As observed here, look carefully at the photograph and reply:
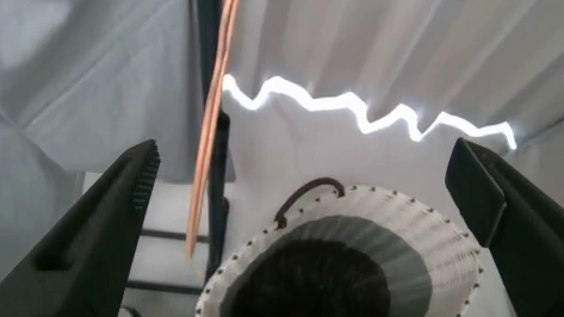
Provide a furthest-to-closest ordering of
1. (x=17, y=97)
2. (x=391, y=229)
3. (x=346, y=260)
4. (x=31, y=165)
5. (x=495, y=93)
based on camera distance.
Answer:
1. (x=495, y=93)
2. (x=346, y=260)
3. (x=391, y=229)
4. (x=31, y=165)
5. (x=17, y=97)

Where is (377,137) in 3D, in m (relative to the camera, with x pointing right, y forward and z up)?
(0.326, 1.334, 0.071)

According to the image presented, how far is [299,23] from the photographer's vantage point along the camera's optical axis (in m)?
1.073

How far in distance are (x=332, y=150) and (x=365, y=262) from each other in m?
0.424

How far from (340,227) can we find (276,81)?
613 millimetres

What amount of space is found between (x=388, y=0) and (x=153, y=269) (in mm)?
935

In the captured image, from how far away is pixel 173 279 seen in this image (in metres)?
1.022

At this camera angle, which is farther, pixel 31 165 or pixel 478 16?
pixel 478 16

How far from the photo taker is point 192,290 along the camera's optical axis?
1013mm

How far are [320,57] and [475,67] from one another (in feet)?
1.457

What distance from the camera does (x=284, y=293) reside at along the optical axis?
1.040 metres

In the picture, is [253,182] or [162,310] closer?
[162,310]

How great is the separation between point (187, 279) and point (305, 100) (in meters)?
0.697

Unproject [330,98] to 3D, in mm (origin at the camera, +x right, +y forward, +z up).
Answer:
(168, 1353, 210)

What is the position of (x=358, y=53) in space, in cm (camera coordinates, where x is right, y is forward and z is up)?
(22.9, 117.2, 31.9)

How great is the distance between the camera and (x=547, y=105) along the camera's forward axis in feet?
4.095

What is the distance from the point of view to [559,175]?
3.566ft

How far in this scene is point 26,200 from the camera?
1.682 feet

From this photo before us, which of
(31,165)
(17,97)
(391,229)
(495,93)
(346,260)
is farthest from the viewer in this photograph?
(495,93)

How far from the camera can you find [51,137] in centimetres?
46.7

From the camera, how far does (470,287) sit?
689 mm

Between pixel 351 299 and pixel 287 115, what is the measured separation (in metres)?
0.622
